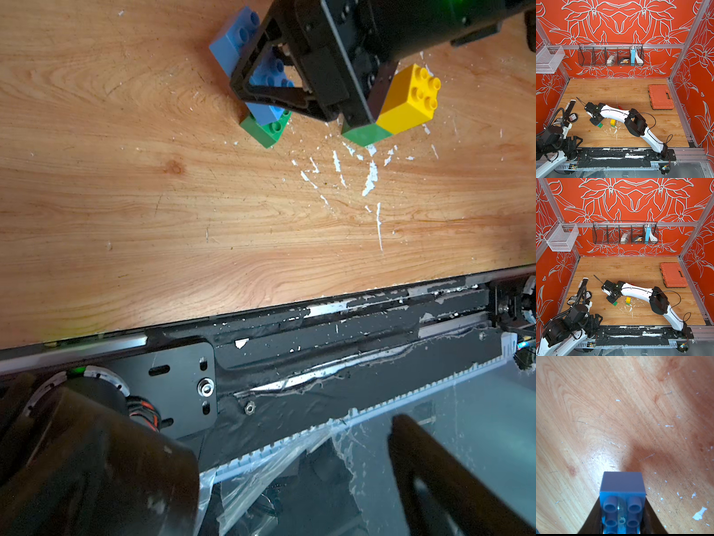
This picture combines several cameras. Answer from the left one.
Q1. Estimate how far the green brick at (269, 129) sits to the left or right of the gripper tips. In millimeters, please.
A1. 20mm right

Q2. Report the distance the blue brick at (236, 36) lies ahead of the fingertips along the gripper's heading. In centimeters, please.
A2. 20cm

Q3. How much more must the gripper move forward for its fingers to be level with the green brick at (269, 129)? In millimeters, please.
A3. 203mm

